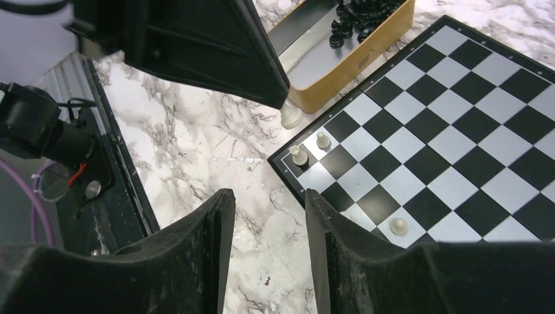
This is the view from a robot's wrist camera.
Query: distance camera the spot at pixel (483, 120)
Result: 28.5 cm
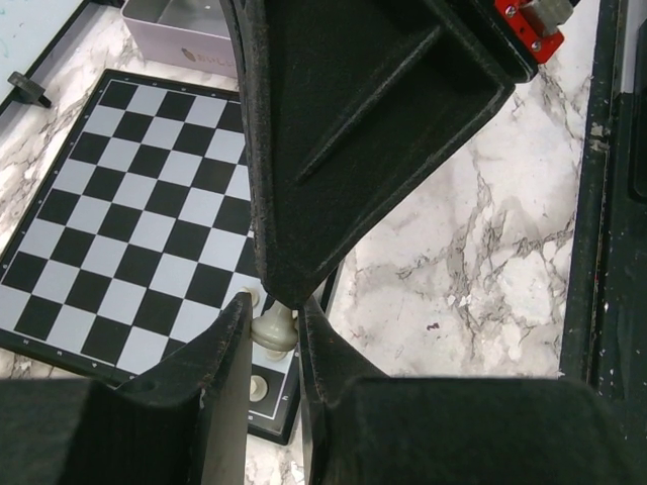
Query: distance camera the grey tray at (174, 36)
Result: 41.3 cm
